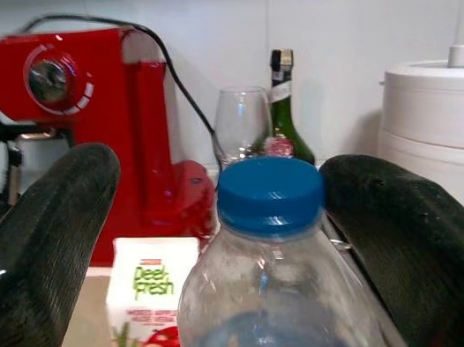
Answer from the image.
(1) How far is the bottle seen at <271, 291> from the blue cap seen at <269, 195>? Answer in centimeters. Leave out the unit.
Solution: 2.8
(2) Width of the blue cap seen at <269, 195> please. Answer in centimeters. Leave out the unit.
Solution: 2.8
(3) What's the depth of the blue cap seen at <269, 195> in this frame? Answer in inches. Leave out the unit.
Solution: 3.6
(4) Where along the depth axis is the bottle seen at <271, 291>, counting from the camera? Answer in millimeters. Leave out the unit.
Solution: 97
